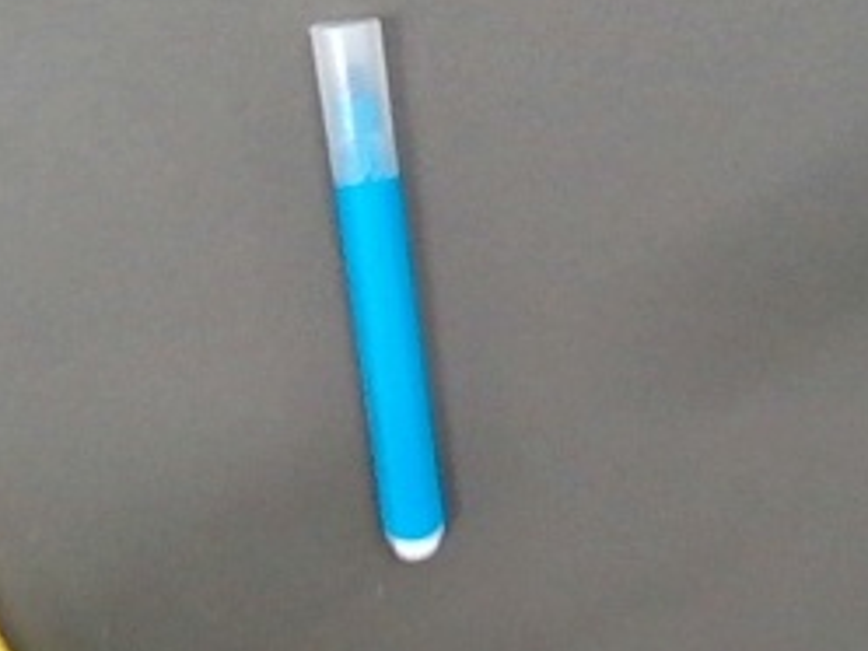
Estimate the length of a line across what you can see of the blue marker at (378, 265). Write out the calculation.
True size ~ 13.5 cm
Endpoints: (344, 21), (419, 559)
Size in pixels = sqrt((419 - 344)**2 + (559 - 21)**2) = 543 px
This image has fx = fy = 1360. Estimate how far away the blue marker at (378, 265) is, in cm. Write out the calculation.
Distance = focal length * true size / size in pixels = 1360 * 13.5 / 543 = 33.8 cm
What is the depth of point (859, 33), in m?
0.32
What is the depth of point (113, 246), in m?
0.33
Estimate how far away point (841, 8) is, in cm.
31.6
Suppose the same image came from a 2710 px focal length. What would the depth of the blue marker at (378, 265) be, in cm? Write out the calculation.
Distance = focal length * true size / size in pixels = 2710 * 13.5 / 543 = 67.4 cm
